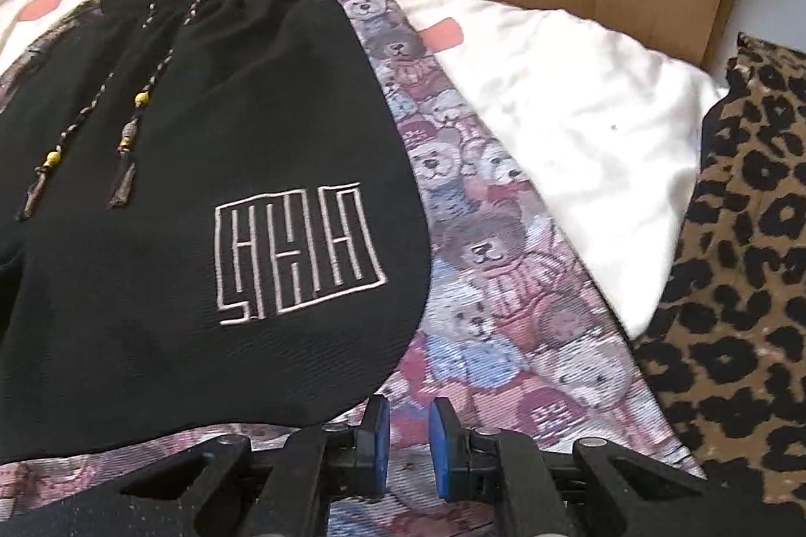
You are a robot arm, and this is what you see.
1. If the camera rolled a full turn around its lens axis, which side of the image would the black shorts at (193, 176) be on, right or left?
Left
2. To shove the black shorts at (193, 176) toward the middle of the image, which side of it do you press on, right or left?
Left
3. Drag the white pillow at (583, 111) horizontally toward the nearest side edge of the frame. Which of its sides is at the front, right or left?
Right
